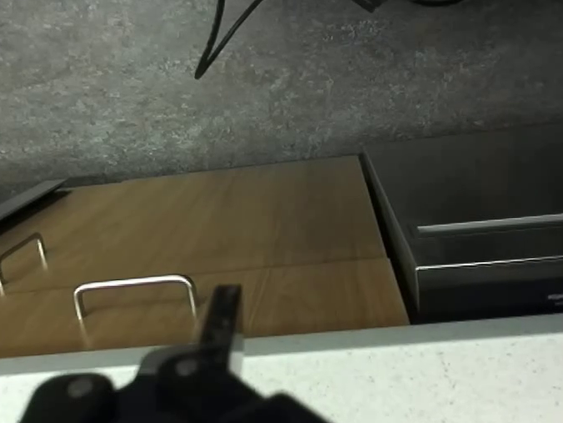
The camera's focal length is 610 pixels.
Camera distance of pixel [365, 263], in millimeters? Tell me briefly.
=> The distance from the camera to pixel [365, 263] is 590 millimeters.
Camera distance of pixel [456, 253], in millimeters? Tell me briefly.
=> The distance from the camera to pixel [456, 253] is 479 millimeters.
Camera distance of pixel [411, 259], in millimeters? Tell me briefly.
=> The distance from the camera to pixel [411, 259] is 491 millimeters.
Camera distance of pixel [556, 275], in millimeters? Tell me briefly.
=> The distance from the camera to pixel [556, 275] is 448 millimeters.
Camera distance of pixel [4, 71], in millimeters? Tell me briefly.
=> The distance from the camera to pixel [4, 71] is 1331 millimeters.
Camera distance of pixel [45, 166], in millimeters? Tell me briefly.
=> The distance from the camera to pixel [45, 166] is 1375 millimeters.
